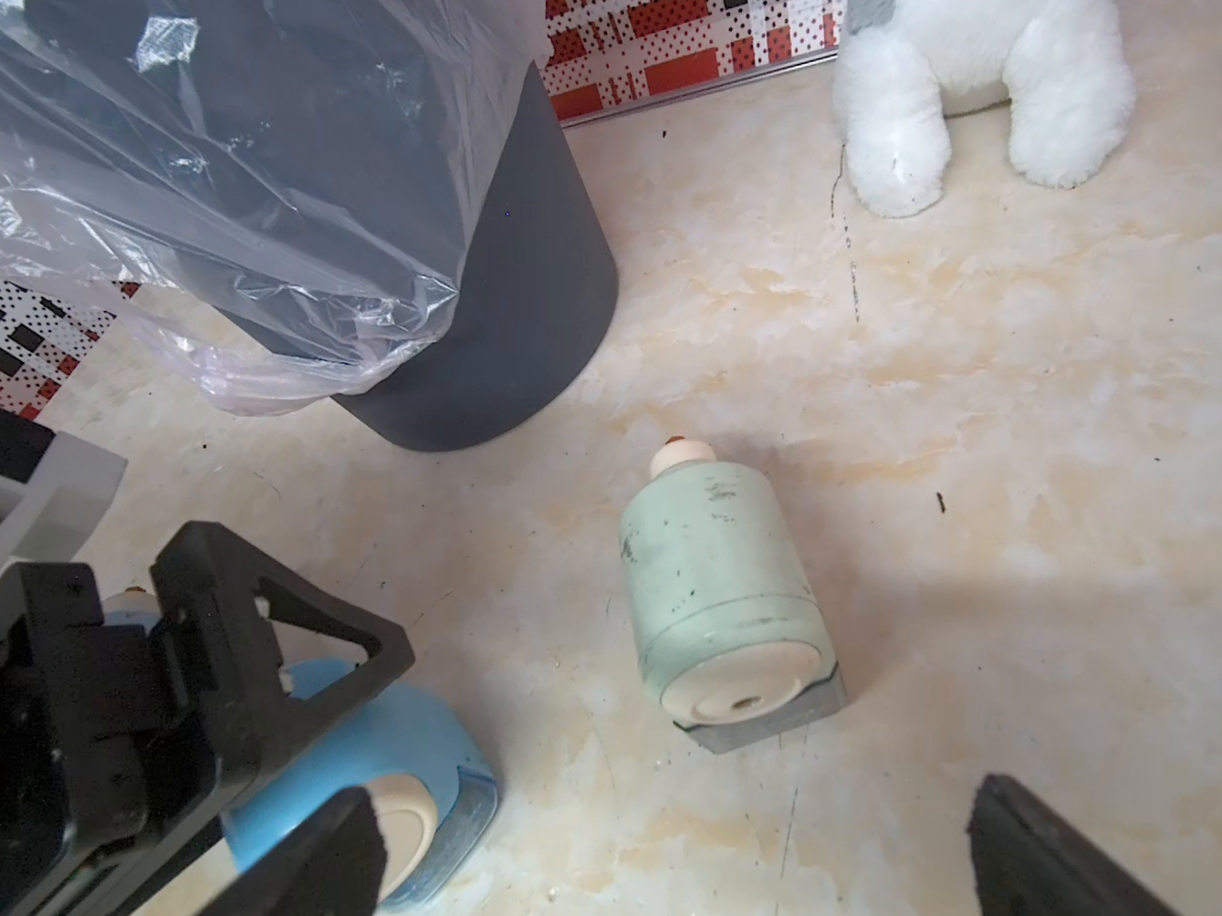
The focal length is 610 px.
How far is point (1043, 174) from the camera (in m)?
0.319
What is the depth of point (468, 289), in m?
0.298
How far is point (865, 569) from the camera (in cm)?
25.3
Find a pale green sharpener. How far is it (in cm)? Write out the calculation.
Location: (738, 668)
Endpoints: (632, 621), (799, 560)
Span in pixels = √((799 - 632)² + (621 - 560)²) = 178 px
Actual span ≈ 5.2 cm
Depth = focal length · actual span / span in pixels = 610 · 5.2 / 178 = 17.8 cm
